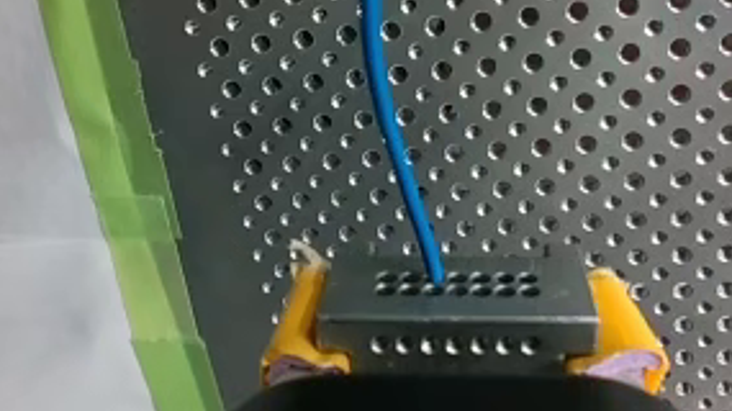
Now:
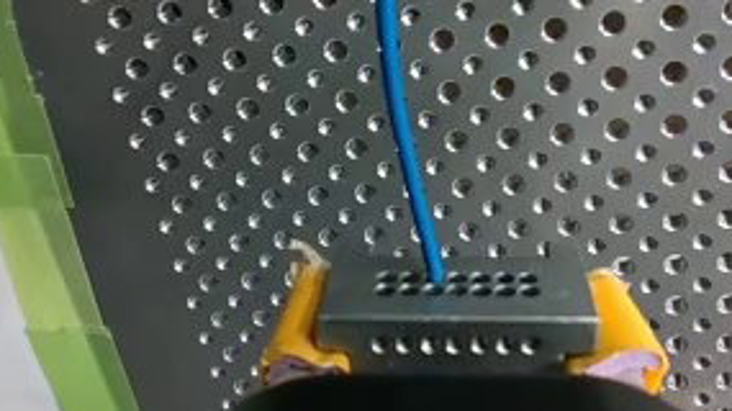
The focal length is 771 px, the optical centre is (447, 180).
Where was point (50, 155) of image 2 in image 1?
[164, 196]
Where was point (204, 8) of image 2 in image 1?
[300, 83]
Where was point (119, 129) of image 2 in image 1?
[224, 177]
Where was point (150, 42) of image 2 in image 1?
[254, 108]
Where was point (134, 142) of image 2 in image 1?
[236, 187]
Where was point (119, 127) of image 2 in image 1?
[224, 175]
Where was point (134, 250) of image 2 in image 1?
[229, 275]
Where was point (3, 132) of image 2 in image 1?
[127, 178]
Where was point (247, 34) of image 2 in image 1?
[334, 103]
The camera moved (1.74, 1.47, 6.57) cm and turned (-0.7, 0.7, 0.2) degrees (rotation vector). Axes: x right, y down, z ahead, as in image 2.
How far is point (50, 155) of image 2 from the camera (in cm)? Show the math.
Same point in image 1: (164, 196)
Lens distortion: small
Without the rotation = (164, 196) rotated by (0.7, -0.7, -0.2) degrees = (153, 188)
Disparity in x = 153 - 50 = 103 px
Pixels from centre = 153 - 447 = -294 px
Depth = (focal length * move right - pixels from centre * move ahead) / disparity = (771 * 1.74 - (-294) * 6.57) / 103 = (1341.54 - (-1931.58)) / 103 = 3273.12 / 103 = 31.8 cm
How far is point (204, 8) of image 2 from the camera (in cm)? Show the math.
Same point in image 1: (300, 83)
Lens distortion: small
Without the rotation = (300, 83) rotated by (0.7, -0.7, -0.2) degrees = (290, 74)
Disparity in x = 290 - 204 = 86 px
Pixels from centre = 290 - 447 = -157 px
Depth = (focal length * move right - pixels from centre * move ahead) / disparity = (771 * 1.74 - (-157) * 6.57) / 86 = (1341.54 - (-1031.49)) / 86 = 2373.03 / 86 = 27.6 cm
